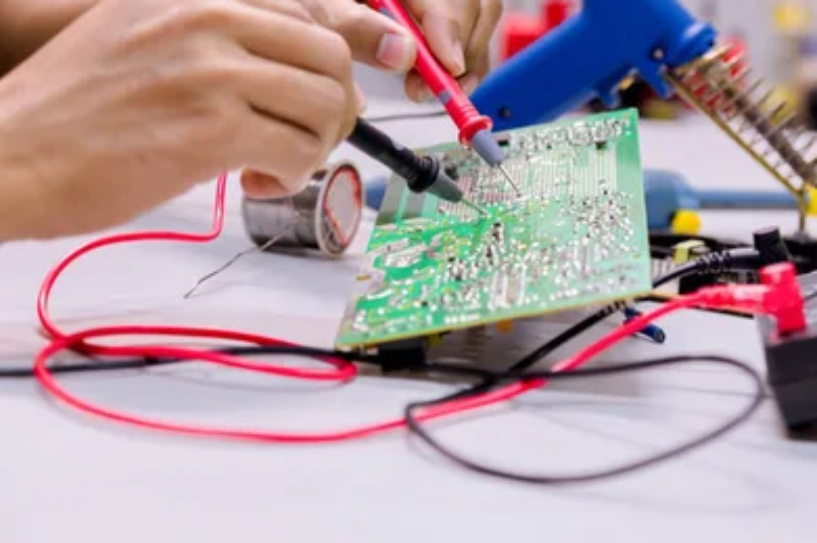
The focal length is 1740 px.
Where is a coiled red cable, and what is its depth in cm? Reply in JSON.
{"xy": [253, 339], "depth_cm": 56.0}
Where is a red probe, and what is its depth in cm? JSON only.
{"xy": [425, 59], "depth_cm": 59.2}
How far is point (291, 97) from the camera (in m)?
0.510
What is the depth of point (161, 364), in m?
0.539
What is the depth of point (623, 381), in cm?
54.5
